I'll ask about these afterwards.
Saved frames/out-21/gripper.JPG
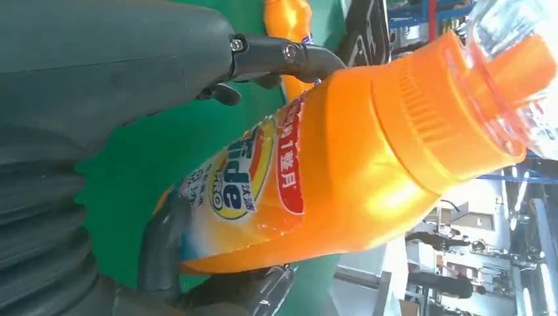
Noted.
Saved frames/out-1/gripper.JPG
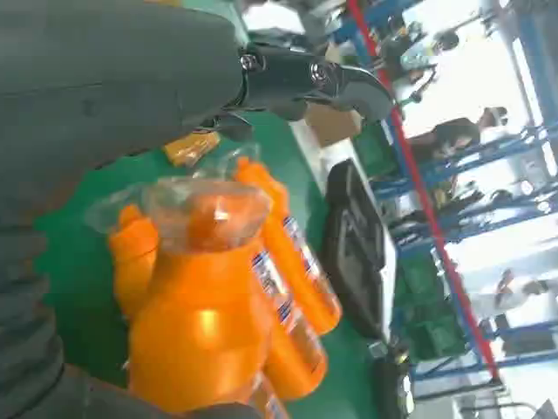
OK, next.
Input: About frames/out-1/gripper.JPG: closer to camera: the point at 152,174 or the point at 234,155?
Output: the point at 152,174
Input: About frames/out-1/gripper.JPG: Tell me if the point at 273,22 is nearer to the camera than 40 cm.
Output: no
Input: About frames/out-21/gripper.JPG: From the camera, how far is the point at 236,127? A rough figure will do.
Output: 40 cm
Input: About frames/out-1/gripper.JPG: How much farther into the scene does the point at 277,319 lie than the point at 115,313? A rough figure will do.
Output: 9 cm
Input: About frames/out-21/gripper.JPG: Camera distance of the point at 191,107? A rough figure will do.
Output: 34 cm
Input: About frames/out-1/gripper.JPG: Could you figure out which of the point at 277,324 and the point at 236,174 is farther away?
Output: the point at 236,174
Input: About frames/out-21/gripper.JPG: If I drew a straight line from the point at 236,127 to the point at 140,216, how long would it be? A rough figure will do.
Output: 17 cm
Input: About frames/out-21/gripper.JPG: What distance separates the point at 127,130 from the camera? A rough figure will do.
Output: 27 cm
